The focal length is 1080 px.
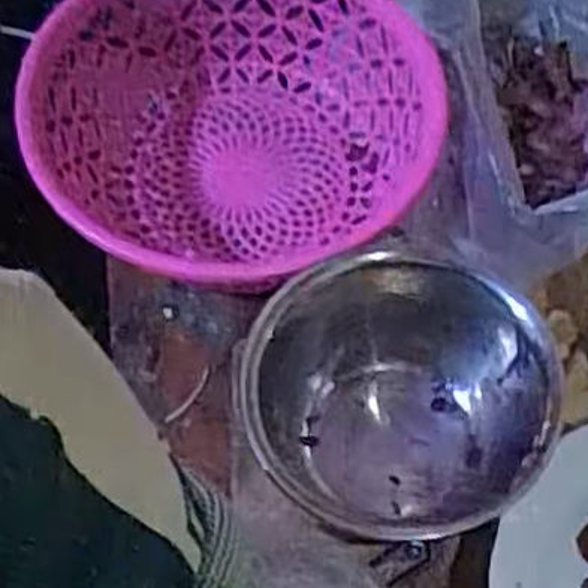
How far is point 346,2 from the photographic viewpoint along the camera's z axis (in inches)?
30.80

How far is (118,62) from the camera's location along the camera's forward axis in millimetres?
786

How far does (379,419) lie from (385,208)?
0.15 metres

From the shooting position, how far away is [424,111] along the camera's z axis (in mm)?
739

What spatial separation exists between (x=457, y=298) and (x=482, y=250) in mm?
65

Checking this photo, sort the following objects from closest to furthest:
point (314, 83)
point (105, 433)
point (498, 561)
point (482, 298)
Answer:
point (105, 433) < point (498, 561) < point (482, 298) < point (314, 83)

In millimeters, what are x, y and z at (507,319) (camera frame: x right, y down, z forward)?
(126, 15, 631)

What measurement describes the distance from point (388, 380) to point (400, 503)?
3.04 inches

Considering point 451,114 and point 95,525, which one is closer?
point 95,525

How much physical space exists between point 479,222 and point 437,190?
52 mm

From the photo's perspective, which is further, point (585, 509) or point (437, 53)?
point (437, 53)

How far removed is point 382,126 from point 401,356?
0.20m

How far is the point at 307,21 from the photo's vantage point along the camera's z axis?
80.4cm

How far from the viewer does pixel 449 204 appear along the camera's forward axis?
0.71 m

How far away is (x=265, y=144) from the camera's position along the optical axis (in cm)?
81.6

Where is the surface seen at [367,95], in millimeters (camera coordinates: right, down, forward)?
(53, -140, 791)

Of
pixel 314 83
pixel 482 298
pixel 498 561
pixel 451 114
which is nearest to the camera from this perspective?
pixel 498 561

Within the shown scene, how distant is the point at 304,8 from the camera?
79.7 cm

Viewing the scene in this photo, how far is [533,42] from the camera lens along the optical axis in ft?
2.65

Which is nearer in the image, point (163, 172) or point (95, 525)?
point (95, 525)

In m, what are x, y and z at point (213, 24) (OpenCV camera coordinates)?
(-0.056, -0.191, 0.812)

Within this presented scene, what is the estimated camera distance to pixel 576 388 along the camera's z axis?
69.0 cm

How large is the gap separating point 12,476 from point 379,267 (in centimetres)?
35.6
